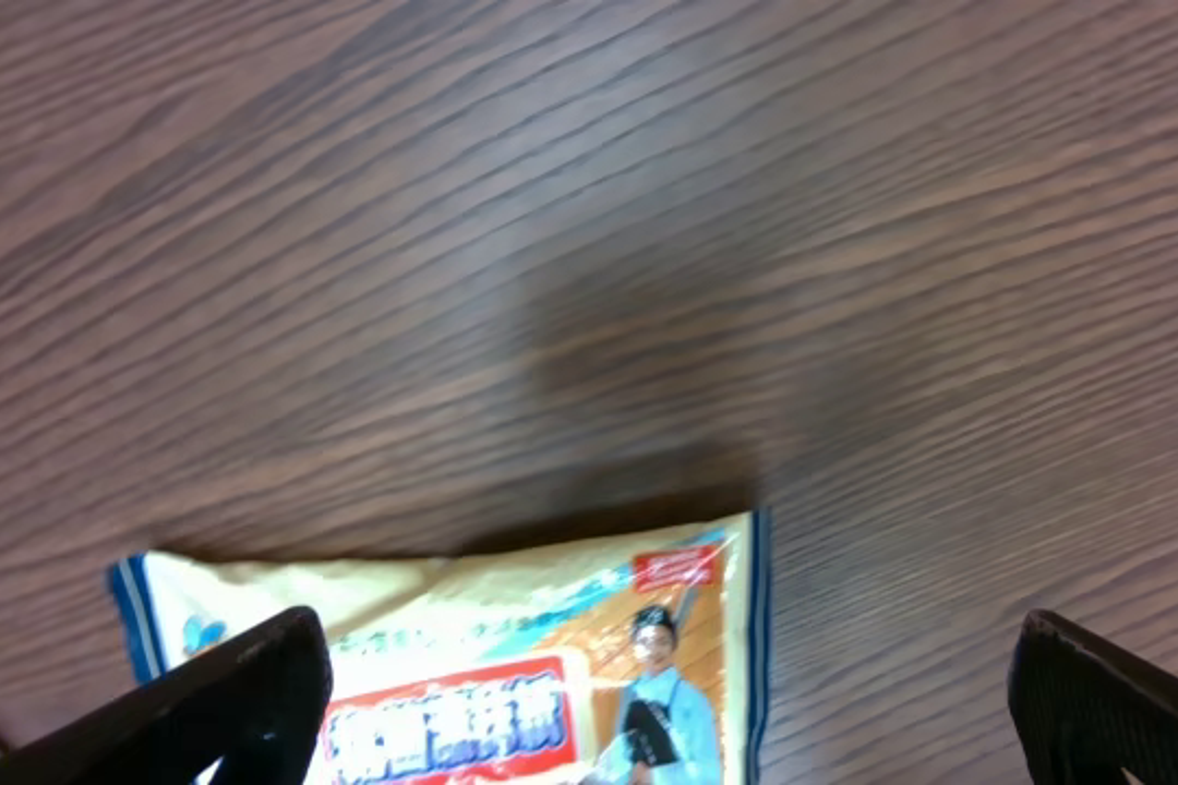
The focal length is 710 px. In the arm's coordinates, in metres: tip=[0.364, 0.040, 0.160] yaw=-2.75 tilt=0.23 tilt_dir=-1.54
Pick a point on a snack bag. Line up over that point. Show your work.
Snack bag: at (557, 663)
Going straight down, the gripper lands at: (630, 388)
Gap right in the image ≈ -0.027 m
Gap up in the image ≈ -0.092 m
Image right, in the arm's axes = (cos(yaw), sin(yaw)) = (cos(-2.75), sin(-2.75)) = (-0.924, -0.382)
Image up, in the arm's axes = (-sin(yaw), cos(yaw)) = (0.382, -0.924)
Move = gap right * image right + gap up * image up = -0.027 * (-0.924, -0.382) + (-0.092) * (0.382, -0.924) = (-0.010, 0.095) m
New position = tip + move = (0.364, 0.040) + (-0.010, 0.095) = (0.354, 0.135) m
Distance to move = sqrt((-0.010)^2 + 0.095^2) = 0.096 m
Lined up already (within 0.02 m)? 0.096 >= 0.02, so no
